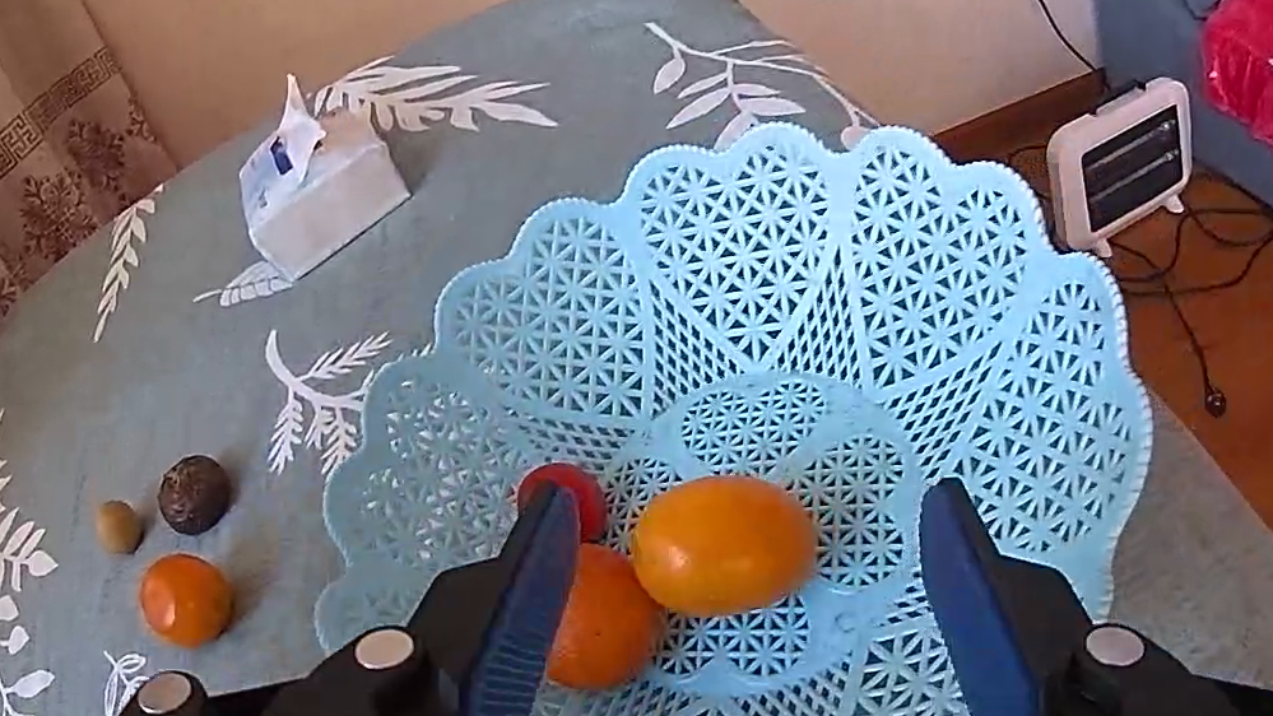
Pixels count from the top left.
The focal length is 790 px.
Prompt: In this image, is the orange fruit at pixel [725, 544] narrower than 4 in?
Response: yes

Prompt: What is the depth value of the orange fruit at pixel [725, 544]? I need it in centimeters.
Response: 17.5 cm

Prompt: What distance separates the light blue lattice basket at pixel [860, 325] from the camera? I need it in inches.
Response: 9.5 in

